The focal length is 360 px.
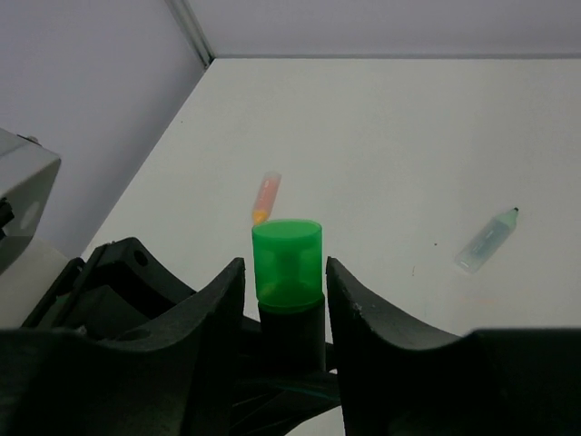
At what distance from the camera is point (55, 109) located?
1.867 ft

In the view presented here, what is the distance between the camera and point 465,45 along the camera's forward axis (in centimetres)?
60.5

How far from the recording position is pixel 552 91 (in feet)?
1.682

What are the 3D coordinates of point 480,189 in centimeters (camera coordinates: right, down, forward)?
(25.1, -3.9, 46.2)

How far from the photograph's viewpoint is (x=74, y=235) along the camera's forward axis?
639 mm

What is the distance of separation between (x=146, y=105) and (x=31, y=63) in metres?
0.223

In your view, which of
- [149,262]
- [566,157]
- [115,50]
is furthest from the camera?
[115,50]

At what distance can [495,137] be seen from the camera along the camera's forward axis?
0.498 m

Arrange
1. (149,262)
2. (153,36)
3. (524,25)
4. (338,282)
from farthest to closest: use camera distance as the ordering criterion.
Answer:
(153,36) → (524,25) → (149,262) → (338,282)

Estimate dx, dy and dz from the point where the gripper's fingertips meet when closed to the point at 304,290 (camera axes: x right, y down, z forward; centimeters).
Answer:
(0.8, 0.7, -1.1)

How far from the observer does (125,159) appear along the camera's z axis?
70.7 centimetres

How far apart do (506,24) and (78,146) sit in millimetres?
736

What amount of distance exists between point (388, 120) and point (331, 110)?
0.101 m

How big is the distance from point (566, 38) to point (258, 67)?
53.4 centimetres

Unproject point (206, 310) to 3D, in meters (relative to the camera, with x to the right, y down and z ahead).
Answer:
(-0.022, 0.024, 0.093)

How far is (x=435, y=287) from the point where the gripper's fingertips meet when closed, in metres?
0.321

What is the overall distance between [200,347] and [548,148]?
549 millimetres

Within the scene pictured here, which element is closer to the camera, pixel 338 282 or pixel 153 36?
pixel 338 282

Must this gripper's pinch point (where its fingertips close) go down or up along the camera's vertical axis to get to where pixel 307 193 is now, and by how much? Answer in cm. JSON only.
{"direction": "up", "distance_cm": 6.0}

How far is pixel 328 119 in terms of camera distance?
1.988 feet

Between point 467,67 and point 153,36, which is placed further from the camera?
point 153,36

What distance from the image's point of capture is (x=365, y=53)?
0.689 metres

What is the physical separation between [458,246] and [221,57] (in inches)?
26.82

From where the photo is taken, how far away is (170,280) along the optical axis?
0.513ft

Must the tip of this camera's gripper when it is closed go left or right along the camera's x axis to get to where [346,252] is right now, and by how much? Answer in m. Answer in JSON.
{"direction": "right", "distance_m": 0.077}

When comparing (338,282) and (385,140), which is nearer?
(338,282)

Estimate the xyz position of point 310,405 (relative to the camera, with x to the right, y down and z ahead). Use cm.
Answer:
(1.0, 8.3, 15.7)
